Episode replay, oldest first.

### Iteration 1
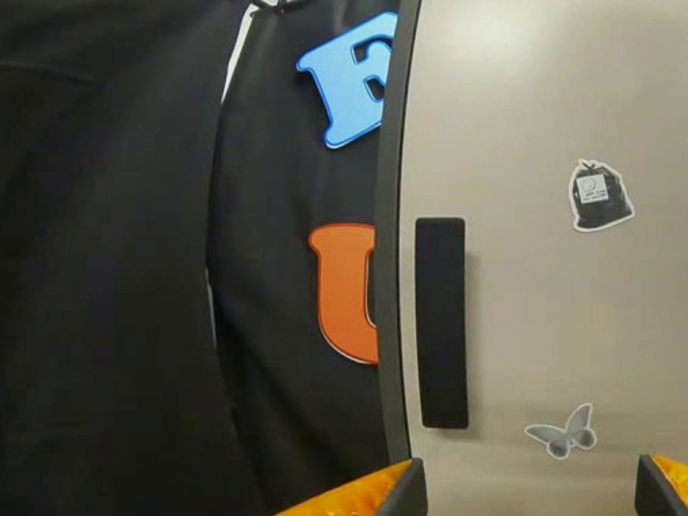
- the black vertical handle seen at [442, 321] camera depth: 24.8 cm
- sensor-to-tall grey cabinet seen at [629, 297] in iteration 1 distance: 22.0 cm

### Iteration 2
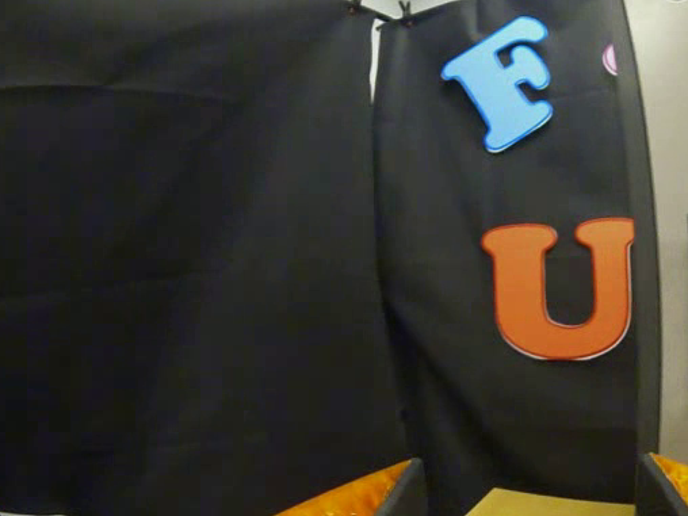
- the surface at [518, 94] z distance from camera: 84.0 cm

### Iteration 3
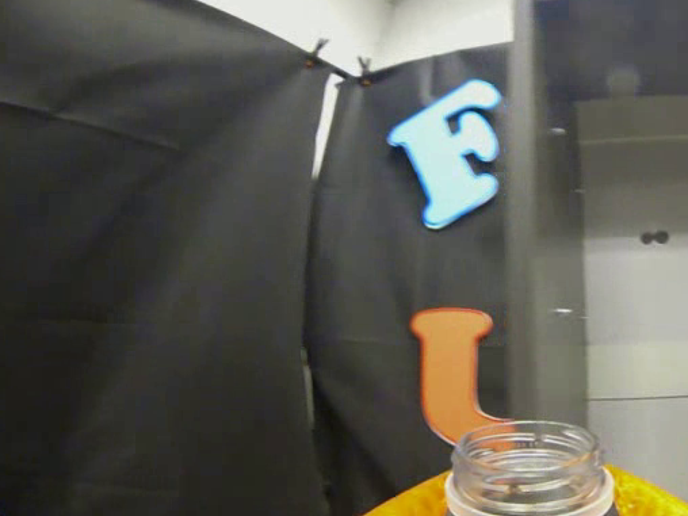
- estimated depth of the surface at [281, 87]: 100.9 cm
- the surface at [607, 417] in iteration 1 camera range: 22.4 cm
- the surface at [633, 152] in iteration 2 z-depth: 24.5 cm
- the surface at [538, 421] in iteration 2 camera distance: 78.3 cm
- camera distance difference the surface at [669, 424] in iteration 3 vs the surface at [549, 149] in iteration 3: 8.0 cm
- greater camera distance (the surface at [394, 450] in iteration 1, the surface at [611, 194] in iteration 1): the surface at [394, 450] in iteration 1
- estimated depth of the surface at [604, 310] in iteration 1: 22.6 cm
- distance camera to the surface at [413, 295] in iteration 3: 86.9 cm
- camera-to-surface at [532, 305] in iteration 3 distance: 22.1 cm
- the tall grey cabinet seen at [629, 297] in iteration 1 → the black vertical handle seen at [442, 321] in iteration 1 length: 12.0 cm
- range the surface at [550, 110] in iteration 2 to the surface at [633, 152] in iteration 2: 64.6 cm
